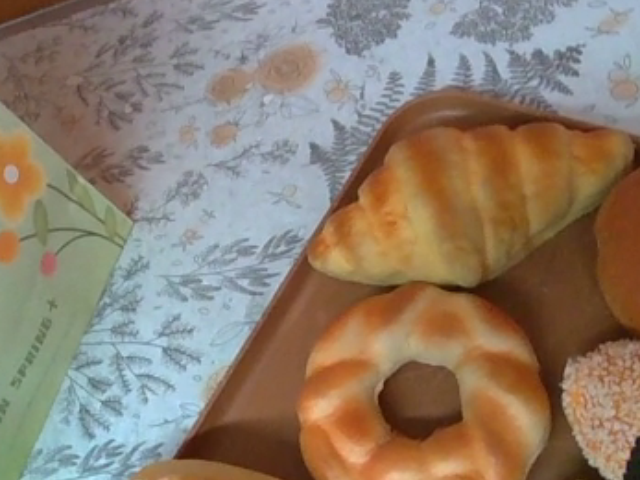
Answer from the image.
### I'm wondering how far the point at (371, 141) is from the point at (179, 28). Answer in cm.
Close to 19 centimeters.

### Please identify which of the croissant seen at (473, 202) and the point at (268, 163) is nearest the camera.
Pretty sure it's the croissant seen at (473, 202).

### I'd like to know the distance between the croissant seen at (473, 202) and the bread seen at (423, 405). Answer in cm.
My estimate is 9 centimeters.

### Along the optical axis, what's the offset from the bread seen at (423, 405) to the point at (181, 189)? Answer in cm.
About 11 centimeters.

### depth check: the board seen at (237, 436) beyond the point at (179, 28)? (yes/no)
No.

